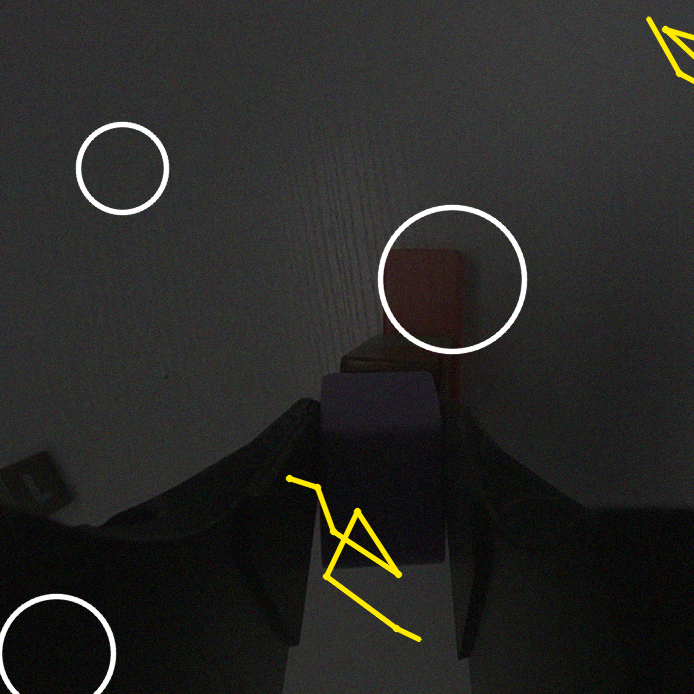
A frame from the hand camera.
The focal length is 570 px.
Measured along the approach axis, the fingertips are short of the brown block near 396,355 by 2.5 cm.
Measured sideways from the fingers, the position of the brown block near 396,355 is 0.3 cm right.
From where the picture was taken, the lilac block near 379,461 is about 13.3 cm away.
